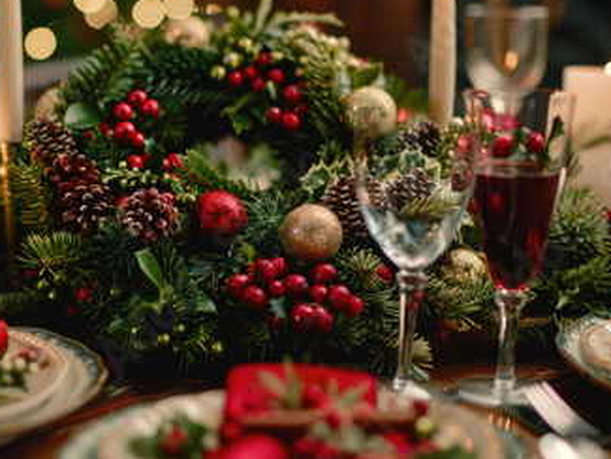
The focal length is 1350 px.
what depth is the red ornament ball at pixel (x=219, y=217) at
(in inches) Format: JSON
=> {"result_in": 36.1}
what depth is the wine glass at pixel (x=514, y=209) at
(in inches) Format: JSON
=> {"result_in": 33.2}
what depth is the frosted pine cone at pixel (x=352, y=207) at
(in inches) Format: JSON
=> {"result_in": 36.8}
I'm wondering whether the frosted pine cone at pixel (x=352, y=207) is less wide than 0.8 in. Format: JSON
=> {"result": false}
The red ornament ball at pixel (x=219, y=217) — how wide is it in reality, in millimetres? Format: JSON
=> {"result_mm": 36}
